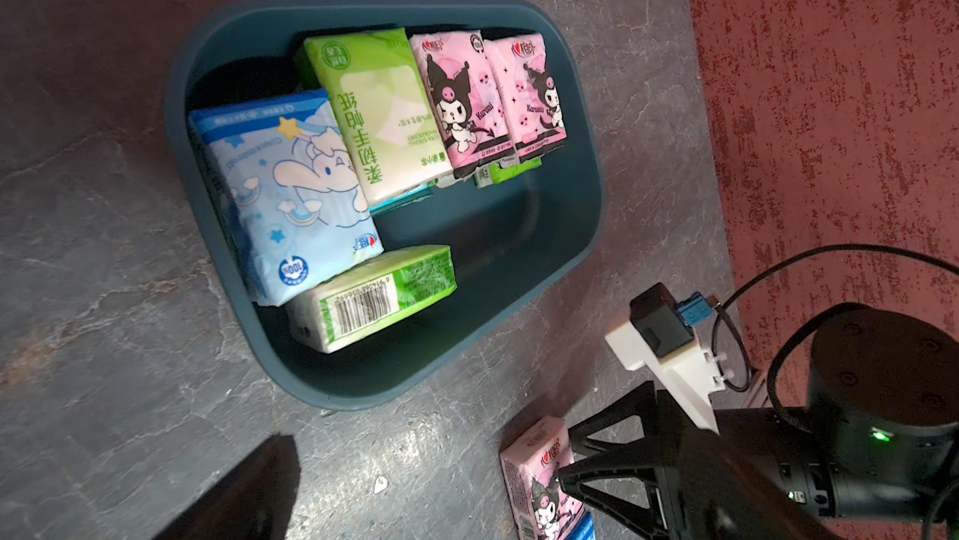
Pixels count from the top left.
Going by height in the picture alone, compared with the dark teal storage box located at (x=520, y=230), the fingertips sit lower.
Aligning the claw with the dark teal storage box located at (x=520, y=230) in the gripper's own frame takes 2 cm right and 6 cm down.
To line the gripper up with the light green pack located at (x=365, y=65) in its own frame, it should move 6 cm left and 6 cm up.
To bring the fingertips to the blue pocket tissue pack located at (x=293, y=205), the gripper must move 8 cm left, 2 cm up and 8 cm forward.
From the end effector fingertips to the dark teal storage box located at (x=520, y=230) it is 24 cm.
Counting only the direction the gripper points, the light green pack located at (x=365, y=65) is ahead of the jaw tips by 14 cm.
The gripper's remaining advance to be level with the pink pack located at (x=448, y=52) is 17 cm.
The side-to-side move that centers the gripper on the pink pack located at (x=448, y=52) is 2 cm left.
